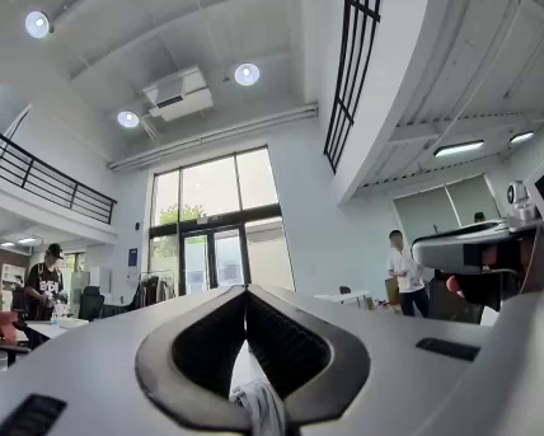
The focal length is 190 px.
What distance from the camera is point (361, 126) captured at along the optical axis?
2.343 meters

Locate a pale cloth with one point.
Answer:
(262, 420)

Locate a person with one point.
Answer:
(403, 271)

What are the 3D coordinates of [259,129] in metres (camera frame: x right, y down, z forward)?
(-0.280, -2.355, 4.728)

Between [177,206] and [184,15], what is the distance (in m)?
4.696

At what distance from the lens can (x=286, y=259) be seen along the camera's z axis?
14.334 ft

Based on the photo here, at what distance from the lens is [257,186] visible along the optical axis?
4.799 metres

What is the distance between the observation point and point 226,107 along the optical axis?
16.426ft

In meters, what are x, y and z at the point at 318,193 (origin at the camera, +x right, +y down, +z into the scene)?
(1.068, -0.538, 4.370)

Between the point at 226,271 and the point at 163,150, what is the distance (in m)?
3.700

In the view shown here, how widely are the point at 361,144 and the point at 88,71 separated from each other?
6396 mm

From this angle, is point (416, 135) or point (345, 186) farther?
point (345, 186)

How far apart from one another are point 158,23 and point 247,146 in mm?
3786

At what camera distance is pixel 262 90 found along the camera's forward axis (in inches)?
186.43

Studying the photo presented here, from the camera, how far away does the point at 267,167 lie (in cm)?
491.1

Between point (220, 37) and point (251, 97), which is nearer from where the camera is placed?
point (220, 37)

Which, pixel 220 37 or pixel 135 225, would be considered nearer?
pixel 220 37

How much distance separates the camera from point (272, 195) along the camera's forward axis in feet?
15.421

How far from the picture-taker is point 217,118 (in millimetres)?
4930
